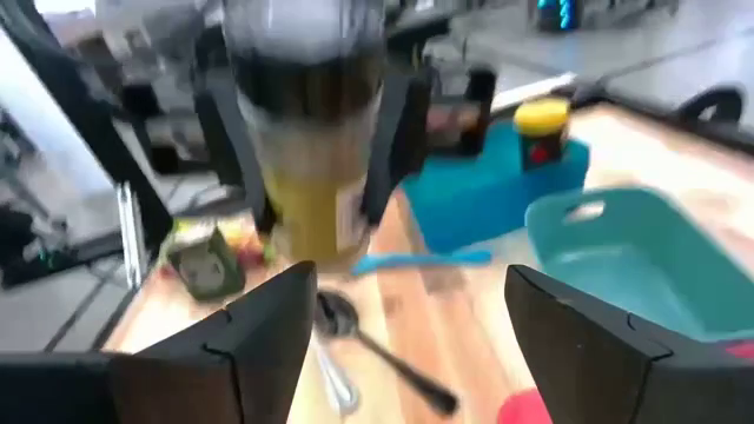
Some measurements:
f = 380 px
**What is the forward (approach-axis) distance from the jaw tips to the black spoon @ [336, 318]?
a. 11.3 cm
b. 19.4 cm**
b

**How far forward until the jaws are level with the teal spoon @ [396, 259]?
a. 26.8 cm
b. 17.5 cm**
a

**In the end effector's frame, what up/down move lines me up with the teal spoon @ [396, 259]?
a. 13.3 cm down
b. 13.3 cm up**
a

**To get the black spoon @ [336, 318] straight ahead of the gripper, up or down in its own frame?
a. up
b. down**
b

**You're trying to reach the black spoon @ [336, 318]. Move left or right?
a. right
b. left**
b

